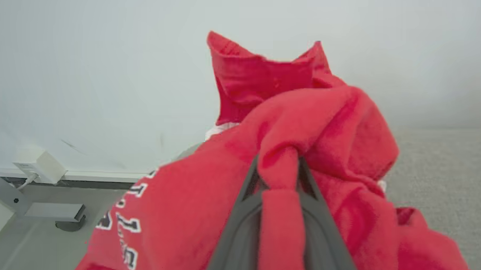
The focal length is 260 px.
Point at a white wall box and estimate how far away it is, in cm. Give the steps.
Pixel: (39, 164)
Edge pixels: (20, 150), (57, 183)
Size in the image = √((57 − 20)² + (183 − 150)²) = 50 px
True size ≈ 13.4 cm
Distance = focal length × true size / size in the image = 260 × 13.4 / 50 = 69.7 cm
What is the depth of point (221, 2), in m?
0.37
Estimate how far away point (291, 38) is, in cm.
38.6
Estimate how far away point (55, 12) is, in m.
0.41
